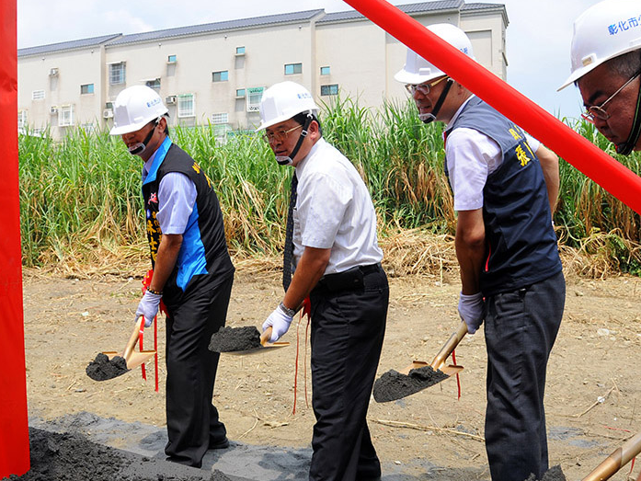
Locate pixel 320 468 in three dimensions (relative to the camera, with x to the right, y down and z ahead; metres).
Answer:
(0.00, 1.13, 3.10)

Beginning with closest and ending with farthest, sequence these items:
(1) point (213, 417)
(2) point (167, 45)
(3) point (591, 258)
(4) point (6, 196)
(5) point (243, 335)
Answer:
(4) point (6, 196) → (5) point (243, 335) → (1) point (213, 417) → (3) point (591, 258) → (2) point (167, 45)

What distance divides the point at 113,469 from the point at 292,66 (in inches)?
1242

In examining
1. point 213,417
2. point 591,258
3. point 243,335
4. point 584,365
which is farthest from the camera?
point 591,258

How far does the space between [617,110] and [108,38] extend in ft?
124

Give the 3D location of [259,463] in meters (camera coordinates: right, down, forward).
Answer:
(-0.37, 1.37, 3.83)

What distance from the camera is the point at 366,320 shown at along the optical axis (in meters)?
3.14

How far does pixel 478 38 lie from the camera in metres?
26.6

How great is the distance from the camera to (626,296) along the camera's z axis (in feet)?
26.8

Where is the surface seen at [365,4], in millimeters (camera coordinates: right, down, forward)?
(143, -751, 2055)

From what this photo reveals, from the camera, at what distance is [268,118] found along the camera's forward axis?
3.35m

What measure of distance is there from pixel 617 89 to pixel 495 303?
113cm

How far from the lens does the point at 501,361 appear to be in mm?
2612

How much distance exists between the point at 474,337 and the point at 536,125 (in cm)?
542

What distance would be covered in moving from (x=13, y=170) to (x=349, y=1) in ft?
3.95

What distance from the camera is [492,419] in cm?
262

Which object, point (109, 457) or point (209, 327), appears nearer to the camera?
point (109, 457)

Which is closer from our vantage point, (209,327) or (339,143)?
(209,327)

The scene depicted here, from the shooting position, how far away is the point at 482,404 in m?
4.97

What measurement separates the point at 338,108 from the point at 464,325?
26.5 feet

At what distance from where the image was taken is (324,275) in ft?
10.4

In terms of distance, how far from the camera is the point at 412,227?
33.9ft

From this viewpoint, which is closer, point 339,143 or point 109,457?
point 109,457
